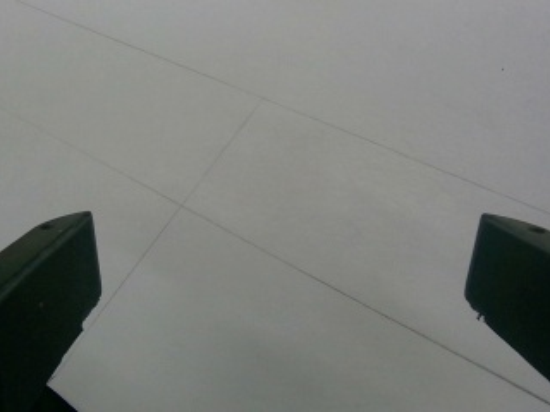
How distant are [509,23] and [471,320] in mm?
222

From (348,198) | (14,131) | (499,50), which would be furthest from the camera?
(499,50)

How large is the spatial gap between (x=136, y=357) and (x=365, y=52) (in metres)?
0.241

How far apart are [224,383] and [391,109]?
0.617ft

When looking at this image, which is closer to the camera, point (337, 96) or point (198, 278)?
point (198, 278)

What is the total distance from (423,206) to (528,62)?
0.139m

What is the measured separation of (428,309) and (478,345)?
0.025 meters

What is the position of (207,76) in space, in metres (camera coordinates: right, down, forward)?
(-0.048, -0.091, 0.258)

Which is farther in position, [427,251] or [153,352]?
[427,251]

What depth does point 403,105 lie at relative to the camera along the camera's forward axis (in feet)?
0.802

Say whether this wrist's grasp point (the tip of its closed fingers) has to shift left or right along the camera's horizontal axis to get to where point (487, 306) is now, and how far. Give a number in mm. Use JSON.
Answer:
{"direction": "right", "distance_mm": 51}

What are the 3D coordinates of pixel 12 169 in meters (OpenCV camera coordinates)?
(-0.167, -0.024, 0.224)

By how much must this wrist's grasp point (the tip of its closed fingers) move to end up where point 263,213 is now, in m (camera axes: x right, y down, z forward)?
(-0.007, -0.002, 0.097)

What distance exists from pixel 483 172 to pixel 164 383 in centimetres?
20.4

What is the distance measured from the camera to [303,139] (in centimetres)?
23.3

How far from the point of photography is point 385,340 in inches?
7.02

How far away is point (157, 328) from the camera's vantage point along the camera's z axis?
0.593 feet

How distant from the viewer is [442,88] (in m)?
0.251

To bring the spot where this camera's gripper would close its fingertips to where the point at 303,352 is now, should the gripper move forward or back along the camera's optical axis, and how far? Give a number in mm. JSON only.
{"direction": "forward", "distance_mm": 63}

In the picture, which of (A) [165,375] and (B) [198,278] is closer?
(A) [165,375]

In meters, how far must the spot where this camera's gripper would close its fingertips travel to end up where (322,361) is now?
0.092

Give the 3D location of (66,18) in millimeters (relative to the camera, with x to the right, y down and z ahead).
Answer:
(-171, -154, 291)

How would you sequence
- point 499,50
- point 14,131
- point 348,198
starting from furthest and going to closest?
1. point 499,50
2. point 14,131
3. point 348,198

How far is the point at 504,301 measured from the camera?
0.288 feet

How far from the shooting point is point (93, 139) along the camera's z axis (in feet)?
0.768

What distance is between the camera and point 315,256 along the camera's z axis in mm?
198

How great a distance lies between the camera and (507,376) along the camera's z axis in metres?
0.172
